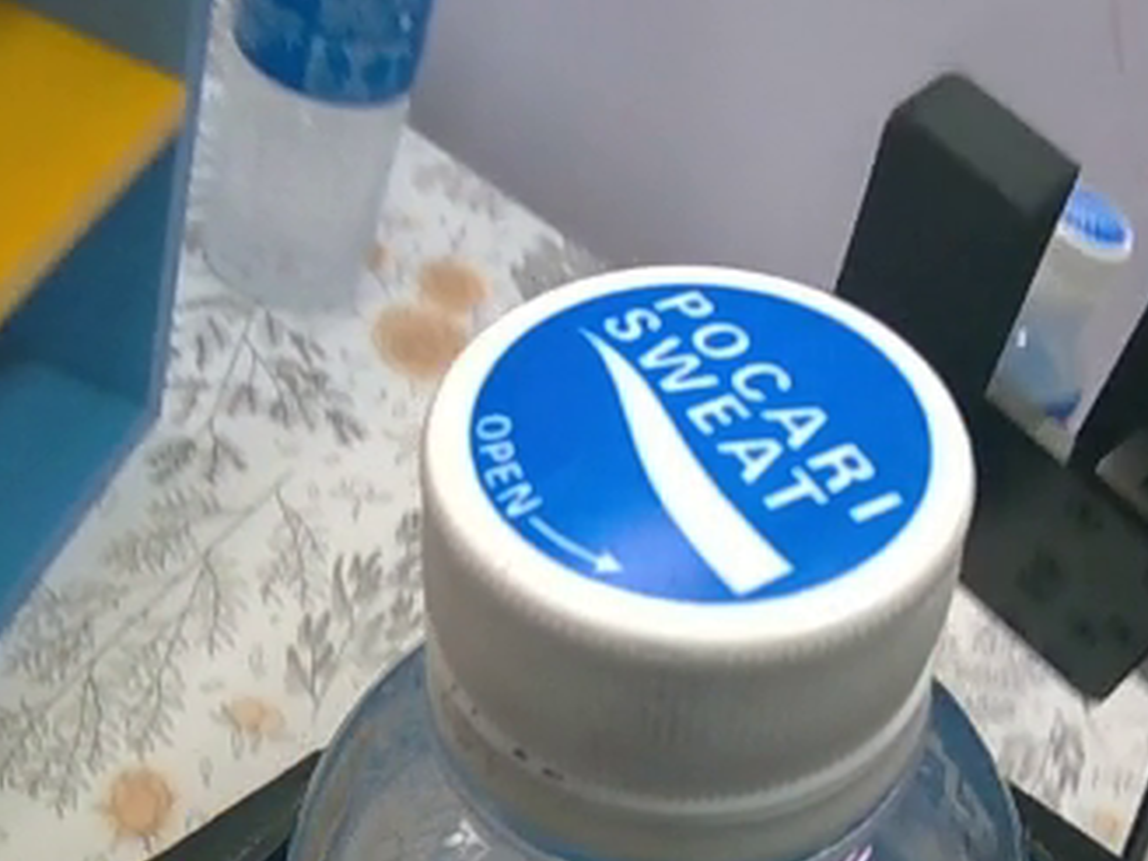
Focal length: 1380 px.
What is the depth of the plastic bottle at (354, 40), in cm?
45.5
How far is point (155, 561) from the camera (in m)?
0.452
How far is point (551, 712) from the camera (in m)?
0.072
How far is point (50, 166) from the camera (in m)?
0.338
